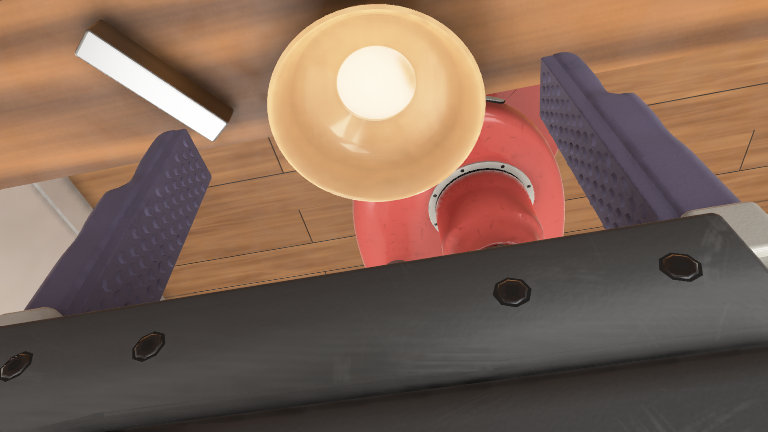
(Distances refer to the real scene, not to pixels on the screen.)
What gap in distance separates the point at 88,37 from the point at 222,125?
0.084 m

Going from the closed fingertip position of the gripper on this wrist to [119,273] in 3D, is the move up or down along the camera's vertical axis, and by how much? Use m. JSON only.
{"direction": "down", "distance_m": 0.043}

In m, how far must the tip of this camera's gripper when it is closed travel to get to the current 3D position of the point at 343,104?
0.167

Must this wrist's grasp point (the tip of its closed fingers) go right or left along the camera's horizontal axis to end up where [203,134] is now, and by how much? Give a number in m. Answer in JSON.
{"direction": "left", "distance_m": 0.111}

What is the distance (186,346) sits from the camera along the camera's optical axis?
0.211ft

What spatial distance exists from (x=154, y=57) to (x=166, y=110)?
3.2 cm

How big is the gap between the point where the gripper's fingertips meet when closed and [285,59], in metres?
0.116

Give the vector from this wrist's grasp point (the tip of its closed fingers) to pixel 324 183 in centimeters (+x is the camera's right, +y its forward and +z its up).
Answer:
(-3.1, 14.9, -0.9)

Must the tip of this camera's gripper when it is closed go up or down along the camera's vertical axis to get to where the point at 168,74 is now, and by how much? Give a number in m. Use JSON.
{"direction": "up", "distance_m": 0.057}

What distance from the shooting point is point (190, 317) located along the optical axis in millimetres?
68

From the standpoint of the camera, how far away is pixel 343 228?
136.1 cm

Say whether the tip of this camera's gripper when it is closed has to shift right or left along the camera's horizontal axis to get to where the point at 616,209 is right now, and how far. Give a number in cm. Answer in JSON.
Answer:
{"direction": "right", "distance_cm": 5.6}

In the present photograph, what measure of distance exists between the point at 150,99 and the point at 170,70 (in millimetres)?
22

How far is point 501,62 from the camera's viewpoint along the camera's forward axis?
30.1 cm

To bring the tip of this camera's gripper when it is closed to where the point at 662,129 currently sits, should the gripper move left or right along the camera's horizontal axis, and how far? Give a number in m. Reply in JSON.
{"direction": "right", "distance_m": 0.066}

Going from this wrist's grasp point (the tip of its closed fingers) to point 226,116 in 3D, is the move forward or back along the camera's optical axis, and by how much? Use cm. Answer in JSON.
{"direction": "forward", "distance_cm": 15.5}

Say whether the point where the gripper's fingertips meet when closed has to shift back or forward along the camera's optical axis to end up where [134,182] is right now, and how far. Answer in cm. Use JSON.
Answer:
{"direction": "back", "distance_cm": 2.3}

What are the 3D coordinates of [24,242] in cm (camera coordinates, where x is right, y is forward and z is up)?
(-81.9, 106.5, -6.0)

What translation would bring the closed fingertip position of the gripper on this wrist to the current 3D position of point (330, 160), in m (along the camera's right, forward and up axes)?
(-0.029, 0.161, 0.007)

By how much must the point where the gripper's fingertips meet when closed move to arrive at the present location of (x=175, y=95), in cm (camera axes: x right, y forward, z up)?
(-12.2, 13.8, 4.4)
